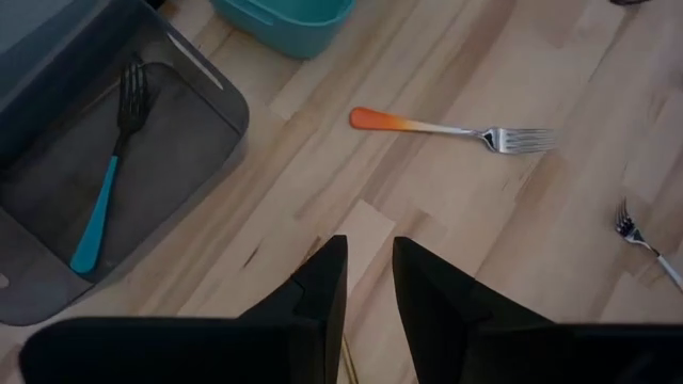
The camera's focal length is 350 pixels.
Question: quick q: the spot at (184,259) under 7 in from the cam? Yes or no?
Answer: no

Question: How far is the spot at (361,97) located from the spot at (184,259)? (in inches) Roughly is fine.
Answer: Roughly 9 in in a straight line.

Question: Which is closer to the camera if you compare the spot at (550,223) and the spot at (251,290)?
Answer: The closer one is the spot at (251,290).

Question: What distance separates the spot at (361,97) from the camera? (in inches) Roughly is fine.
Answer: Close to 13 in.

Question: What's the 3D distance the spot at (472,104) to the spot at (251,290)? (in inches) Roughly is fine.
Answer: It's about 11 in.

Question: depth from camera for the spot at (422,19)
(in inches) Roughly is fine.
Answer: Roughly 14 in from the viewpoint.

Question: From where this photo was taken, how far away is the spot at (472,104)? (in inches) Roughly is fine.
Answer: 14 in.

